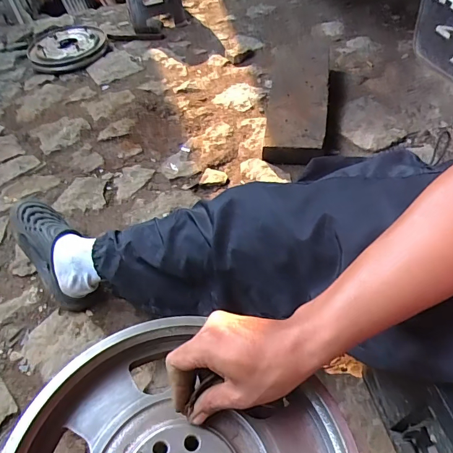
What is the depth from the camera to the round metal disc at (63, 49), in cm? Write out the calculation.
Edges: (29, 60), (107, 36)
Real size parallel to the image plane: about 31.5 cm
Apparent size = sqrt((107 - 29)^2 + (60 - 36)^2) = 82 px
Focal length: about 390 px
Distance from the camera = focal length * real size / apparent size = 390 * 31.5 / 82 = 149.8 cm
